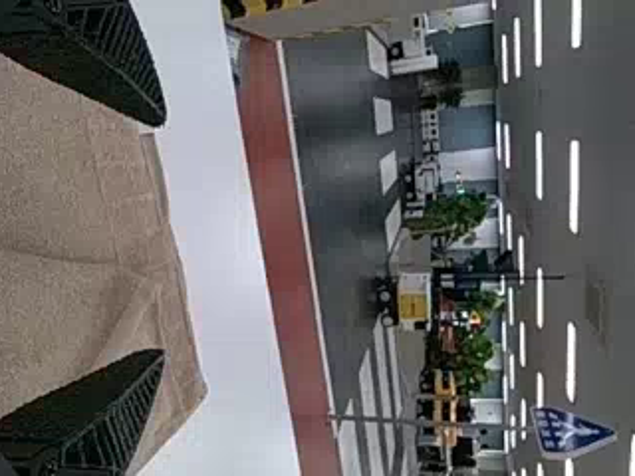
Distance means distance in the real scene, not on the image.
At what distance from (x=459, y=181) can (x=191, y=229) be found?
1218.4 cm

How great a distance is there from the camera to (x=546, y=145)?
736.3 cm

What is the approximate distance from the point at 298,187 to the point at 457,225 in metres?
6.599

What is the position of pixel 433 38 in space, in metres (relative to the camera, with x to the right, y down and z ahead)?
(3.358, -5.765, 12.191)

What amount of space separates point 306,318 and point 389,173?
4840 millimetres

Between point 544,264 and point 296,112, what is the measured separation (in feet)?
22.021

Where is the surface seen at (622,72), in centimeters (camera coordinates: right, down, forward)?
(292.7, -159.4, 395.0)

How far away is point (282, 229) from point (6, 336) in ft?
8.494

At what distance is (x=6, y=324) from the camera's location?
254 millimetres

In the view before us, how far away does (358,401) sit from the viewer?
4.470 m

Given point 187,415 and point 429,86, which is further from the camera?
point 429,86

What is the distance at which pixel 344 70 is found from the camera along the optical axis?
15.590ft

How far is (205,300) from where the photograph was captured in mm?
461

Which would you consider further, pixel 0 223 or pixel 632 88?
pixel 632 88

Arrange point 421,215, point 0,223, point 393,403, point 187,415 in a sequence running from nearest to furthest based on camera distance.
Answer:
point 0,223 → point 187,415 → point 393,403 → point 421,215

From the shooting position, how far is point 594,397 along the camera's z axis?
532.8 centimetres

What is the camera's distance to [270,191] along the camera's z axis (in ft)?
8.878

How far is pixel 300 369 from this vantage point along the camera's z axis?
3.035m

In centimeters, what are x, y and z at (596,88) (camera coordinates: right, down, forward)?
(317.9, -171.0, 470.7)

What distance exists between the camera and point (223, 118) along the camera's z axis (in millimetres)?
516

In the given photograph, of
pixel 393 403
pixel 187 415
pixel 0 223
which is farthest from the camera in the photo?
pixel 393 403

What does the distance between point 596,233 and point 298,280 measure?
3952 mm

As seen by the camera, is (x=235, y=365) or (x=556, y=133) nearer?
(x=235, y=365)
